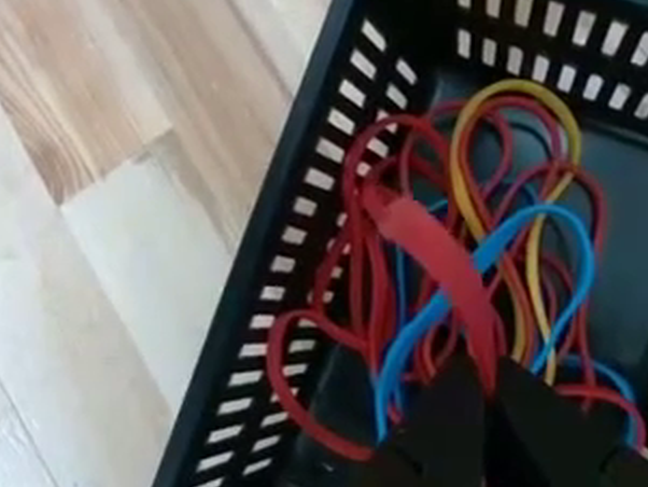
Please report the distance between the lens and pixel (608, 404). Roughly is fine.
170 mm
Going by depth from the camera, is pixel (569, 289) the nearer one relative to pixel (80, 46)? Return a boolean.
true
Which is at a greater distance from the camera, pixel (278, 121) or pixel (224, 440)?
pixel (278, 121)
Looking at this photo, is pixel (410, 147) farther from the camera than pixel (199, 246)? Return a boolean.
false
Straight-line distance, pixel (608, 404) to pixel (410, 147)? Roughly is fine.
83 mm
